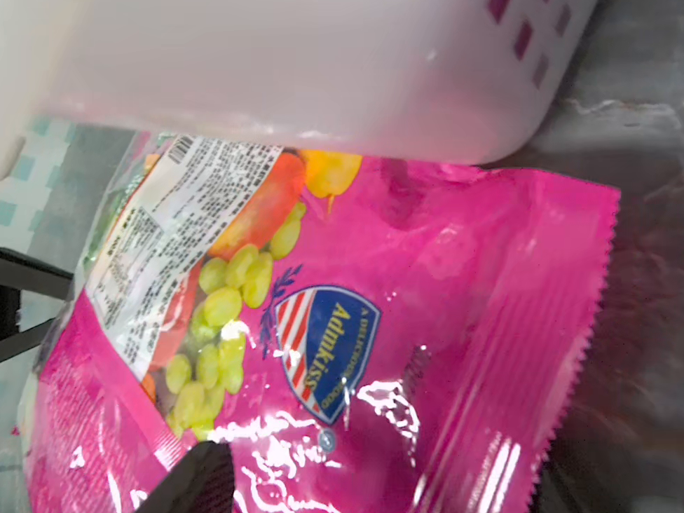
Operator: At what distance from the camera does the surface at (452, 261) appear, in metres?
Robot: It's roughly 0.10 m from the lens.
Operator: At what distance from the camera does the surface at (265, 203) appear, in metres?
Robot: It's roughly 0.14 m from the lens.
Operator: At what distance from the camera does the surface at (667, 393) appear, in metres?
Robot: It's roughly 0.09 m from the lens.
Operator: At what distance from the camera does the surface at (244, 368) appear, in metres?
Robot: It's roughly 0.13 m from the lens.
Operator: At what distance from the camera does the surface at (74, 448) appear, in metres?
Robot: It's roughly 0.18 m from the lens.
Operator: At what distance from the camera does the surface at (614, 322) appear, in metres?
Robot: It's roughly 0.10 m from the lens.
